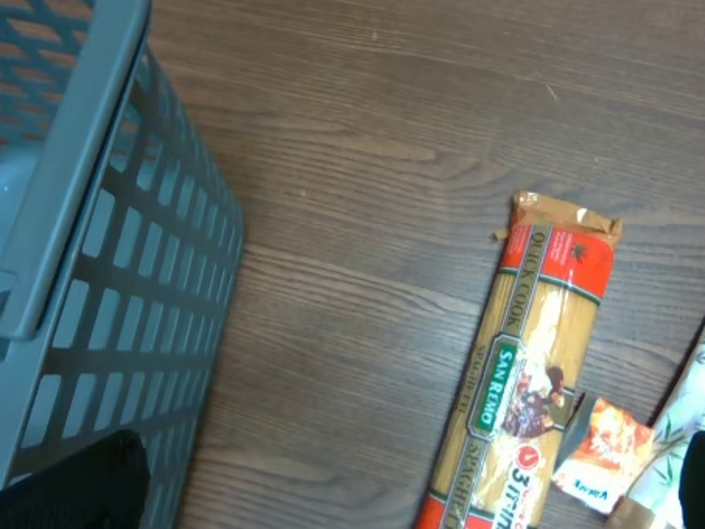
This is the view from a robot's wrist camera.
> Across, is the small orange packet seen at 603,456 bigger than 1.5 in?
[A] Yes
[B] No
[A] Yes
> whats closer to the camera the grey slatted basket seen at 73,215 or the small orange packet seen at 603,456
[A] the small orange packet
[B] the grey slatted basket
[B] the grey slatted basket
